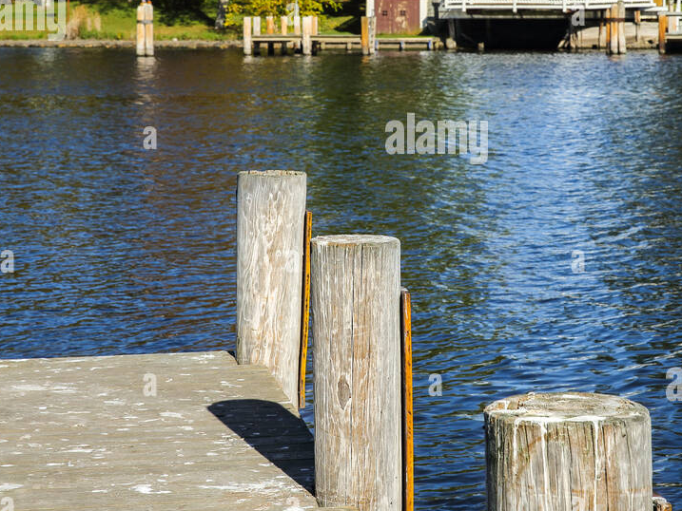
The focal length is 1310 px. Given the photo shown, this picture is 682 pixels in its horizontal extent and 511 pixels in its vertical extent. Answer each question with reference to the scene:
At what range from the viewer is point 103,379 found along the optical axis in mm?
9604

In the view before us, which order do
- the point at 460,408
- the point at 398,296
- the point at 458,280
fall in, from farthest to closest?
the point at 458,280
the point at 460,408
the point at 398,296

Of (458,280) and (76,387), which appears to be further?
(458,280)

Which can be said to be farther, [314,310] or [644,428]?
[314,310]

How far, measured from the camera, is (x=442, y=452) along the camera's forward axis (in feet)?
36.7

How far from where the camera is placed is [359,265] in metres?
6.78

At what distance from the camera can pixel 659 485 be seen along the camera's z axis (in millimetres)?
10491

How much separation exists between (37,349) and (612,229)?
34.7ft

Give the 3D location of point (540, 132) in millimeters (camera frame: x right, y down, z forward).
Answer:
(5490, -3382, 35593)

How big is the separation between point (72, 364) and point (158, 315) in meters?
5.76

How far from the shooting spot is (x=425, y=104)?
42.7 metres

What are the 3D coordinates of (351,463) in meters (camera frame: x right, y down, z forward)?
(0.06, 1.08, 6.88)

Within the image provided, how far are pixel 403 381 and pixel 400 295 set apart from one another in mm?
432

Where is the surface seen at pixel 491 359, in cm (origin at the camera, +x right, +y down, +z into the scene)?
(161, 111, 1396)

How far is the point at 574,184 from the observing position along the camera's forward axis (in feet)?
87.5

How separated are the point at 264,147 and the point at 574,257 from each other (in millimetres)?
14453

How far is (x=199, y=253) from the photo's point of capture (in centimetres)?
1977

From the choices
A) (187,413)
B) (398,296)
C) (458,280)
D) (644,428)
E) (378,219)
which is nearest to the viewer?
(644,428)

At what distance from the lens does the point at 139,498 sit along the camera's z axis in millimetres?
6964

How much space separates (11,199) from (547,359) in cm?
1420

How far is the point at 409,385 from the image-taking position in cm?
665

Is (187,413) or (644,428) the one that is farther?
(187,413)

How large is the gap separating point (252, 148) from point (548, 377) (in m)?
19.9
